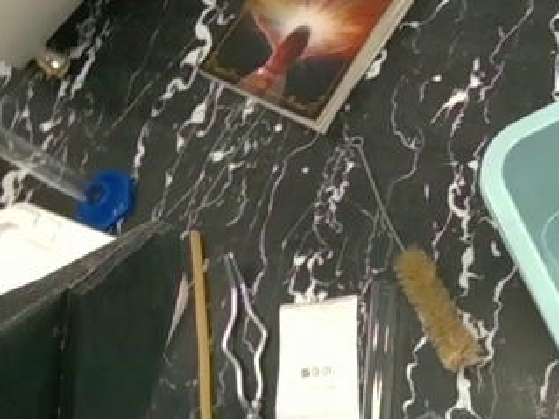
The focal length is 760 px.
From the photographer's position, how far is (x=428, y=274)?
513 mm

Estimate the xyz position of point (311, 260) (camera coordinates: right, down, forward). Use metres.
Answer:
(0.025, 0.037, 0.574)

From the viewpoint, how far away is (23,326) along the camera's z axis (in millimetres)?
99

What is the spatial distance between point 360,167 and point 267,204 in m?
0.080

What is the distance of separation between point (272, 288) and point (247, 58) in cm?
20.6

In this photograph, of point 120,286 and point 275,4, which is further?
point 275,4

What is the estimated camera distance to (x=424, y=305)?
0.507 metres

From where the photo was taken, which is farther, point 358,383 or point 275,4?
point 275,4

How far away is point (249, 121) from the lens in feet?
2.115

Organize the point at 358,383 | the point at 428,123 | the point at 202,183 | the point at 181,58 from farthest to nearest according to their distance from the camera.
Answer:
1. the point at 181,58
2. the point at 202,183
3. the point at 428,123
4. the point at 358,383

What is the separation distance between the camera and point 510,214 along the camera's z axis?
1.210 feet

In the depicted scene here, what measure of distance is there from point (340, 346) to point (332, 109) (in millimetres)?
184

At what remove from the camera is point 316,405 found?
0.527 metres

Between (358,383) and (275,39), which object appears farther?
(275,39)

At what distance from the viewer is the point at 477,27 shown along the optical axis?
58.4cm

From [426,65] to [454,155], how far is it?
84mm

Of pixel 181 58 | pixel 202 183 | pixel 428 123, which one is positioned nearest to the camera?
pixel 428 123

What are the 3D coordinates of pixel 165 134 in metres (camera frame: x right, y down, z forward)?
(-0.095, -0.066, 0.679)

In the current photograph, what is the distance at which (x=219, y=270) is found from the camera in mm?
605

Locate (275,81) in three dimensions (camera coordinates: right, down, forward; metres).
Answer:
(-0.001, -0.106, 0.634)

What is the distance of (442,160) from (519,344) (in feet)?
0.485

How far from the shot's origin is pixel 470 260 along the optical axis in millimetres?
521

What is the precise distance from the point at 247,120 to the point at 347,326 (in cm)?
20.3
